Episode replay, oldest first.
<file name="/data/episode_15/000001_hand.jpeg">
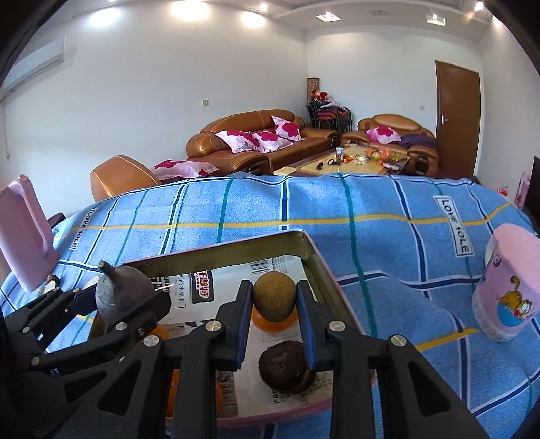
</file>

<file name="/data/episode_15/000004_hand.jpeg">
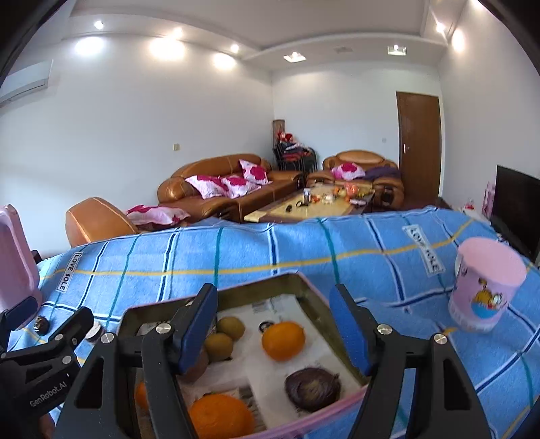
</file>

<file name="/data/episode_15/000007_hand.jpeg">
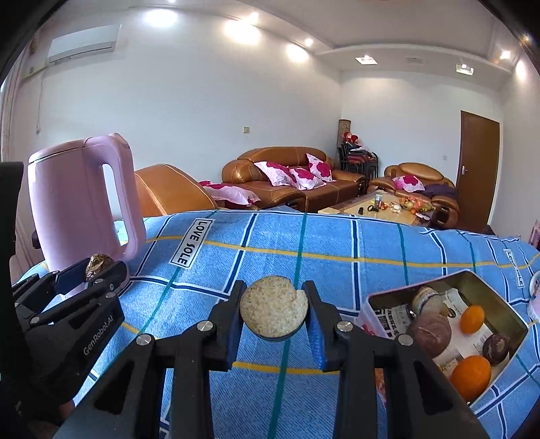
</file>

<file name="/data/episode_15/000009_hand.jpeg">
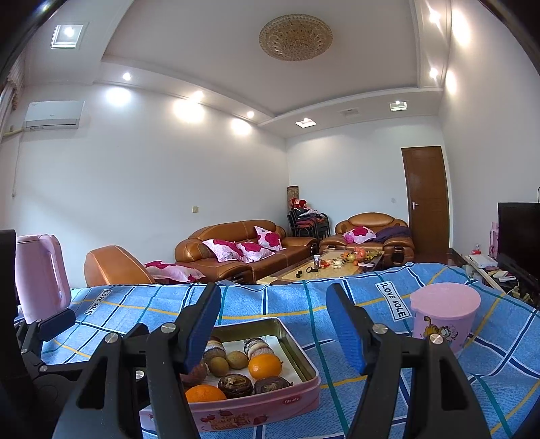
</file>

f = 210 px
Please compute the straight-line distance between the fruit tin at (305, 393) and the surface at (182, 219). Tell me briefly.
It's about 274.0 cm.
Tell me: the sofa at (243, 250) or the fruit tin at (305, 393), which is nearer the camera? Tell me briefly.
I'd say the fruit tin.
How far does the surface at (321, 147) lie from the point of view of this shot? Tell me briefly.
That's 423.8 cm.
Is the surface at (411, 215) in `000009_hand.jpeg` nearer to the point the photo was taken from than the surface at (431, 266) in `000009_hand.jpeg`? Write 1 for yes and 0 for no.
0
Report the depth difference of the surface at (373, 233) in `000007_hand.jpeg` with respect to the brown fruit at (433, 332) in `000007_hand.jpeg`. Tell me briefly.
Roughly 16.4 cm.
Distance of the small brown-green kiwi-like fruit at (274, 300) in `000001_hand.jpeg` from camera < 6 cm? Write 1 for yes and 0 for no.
0
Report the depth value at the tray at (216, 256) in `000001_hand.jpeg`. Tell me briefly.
19.9 cm, roughly.
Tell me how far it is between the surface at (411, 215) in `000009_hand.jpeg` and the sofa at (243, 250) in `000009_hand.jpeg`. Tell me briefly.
Somewhere around 316.6 cm.
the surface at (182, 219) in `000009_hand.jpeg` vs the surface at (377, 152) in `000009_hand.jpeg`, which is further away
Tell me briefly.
The surface at (377, 152) in `000009_hand.jpeg` is further away.
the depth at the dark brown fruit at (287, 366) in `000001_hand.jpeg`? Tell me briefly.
Maybe 10.8 cm.
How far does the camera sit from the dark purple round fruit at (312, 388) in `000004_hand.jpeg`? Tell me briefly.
Close to 11.4 cm.
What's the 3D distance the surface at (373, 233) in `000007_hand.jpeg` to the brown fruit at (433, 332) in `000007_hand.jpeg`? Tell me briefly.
Somewhere around 18.5 cm.
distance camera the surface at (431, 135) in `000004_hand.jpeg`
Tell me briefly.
Approximately 267.0 cm.
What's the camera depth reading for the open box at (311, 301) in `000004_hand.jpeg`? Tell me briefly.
Looks like 20.5 cm.
